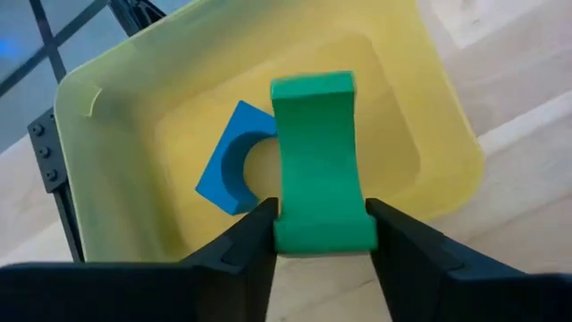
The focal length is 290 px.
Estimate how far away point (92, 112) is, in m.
0.176
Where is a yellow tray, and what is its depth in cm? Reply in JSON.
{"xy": [420, 116], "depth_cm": 17.0}
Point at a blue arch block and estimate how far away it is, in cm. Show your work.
Pixel: (227, 170)
Endpoints: (220, 207), (266, 113)
Size in pixels = √((266 − 220)² + (207 − 113)²) = 105 px
Physical size ≈ 5.7 cm
Distance from the camera = focal length × physical size / size in pixels = 290 × 5.7 / 105 = 15.7 cm
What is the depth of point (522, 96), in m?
0.156
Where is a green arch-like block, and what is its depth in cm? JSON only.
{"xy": [318, 153], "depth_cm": 9.6}
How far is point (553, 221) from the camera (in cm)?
14.8
